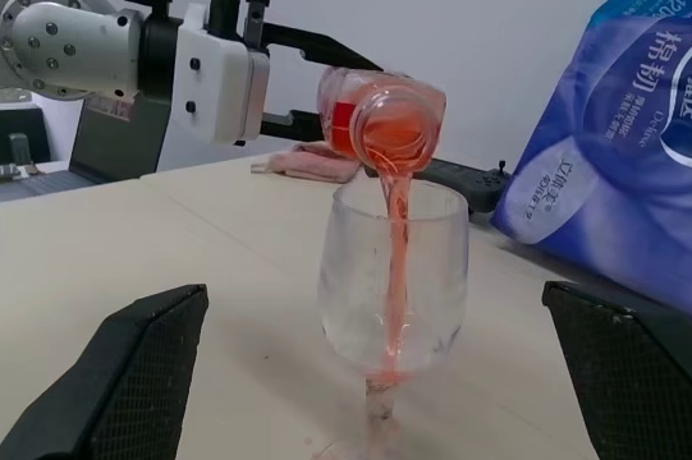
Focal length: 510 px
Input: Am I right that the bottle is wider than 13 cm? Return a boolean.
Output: False
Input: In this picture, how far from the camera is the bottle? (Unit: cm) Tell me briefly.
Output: Estimated at 23.2 cm.
